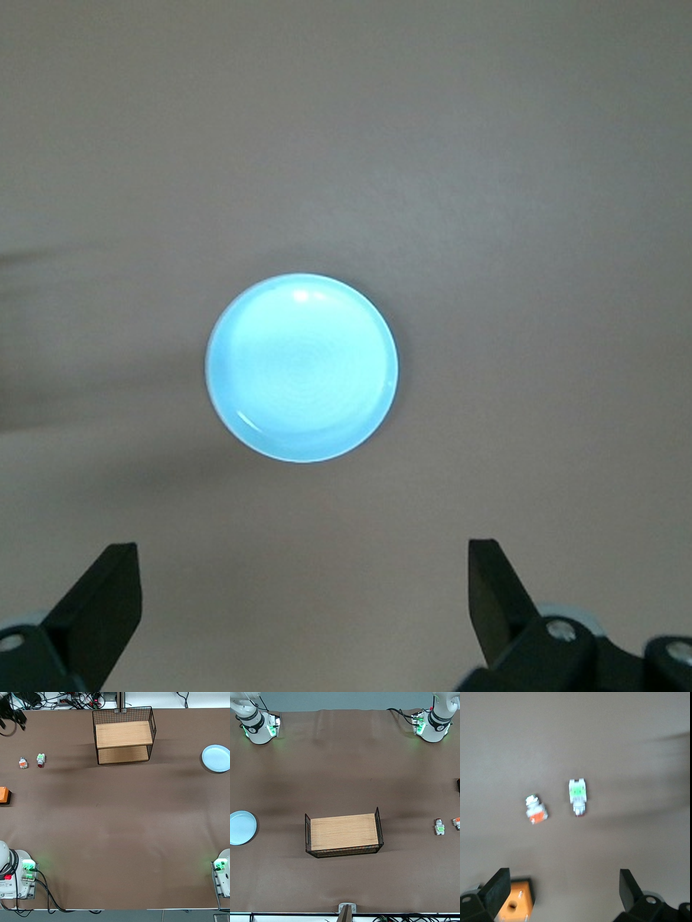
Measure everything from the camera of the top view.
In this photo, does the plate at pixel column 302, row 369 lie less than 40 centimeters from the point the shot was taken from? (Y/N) N
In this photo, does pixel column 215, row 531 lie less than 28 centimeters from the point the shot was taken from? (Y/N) N
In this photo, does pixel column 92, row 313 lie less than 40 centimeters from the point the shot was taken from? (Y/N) N
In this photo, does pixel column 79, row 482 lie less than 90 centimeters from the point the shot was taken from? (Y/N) Y
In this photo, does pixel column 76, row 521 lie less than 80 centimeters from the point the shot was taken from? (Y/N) Y
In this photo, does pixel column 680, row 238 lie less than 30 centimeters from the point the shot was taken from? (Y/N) N
